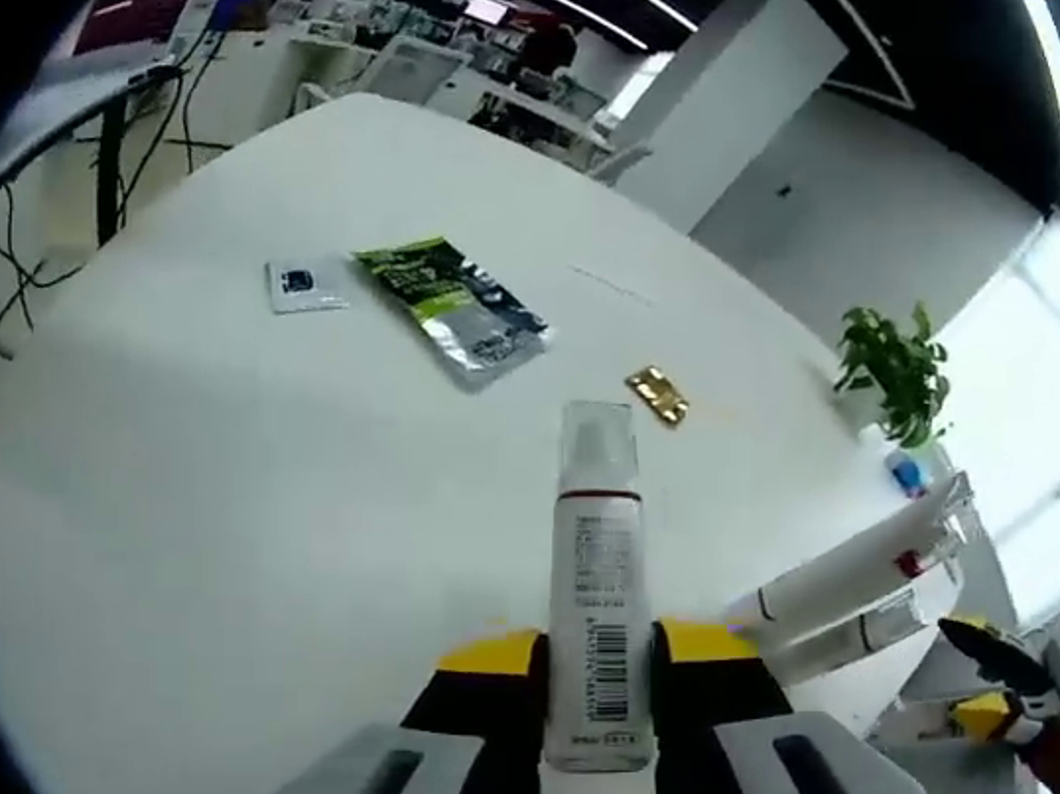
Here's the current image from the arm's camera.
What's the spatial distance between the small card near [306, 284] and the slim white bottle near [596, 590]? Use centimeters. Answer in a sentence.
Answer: The distance of the small card near [306, 284] from the slim white bottle near [596, 590] is about 28.1 centimeters.
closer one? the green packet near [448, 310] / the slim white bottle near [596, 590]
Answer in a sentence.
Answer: Of the green packet near [448, 310] and the slim white bottle near [596, 590], the lower depth value goes to the slim white bottle.
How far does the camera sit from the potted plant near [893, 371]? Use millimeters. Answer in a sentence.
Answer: The distance between the lens and the potted plant near [893, 371] is 770 millimeters.
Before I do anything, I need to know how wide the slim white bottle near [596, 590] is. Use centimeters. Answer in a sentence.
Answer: The estimated width of the slim white bottle near [596, 590] is 2.4 centimeters.
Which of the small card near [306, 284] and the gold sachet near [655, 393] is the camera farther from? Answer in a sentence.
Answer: In terms of distance to the camera, between the small card near [306, 284] and the gold sachet near [655, 393] the larger belongs to the gold sachet.
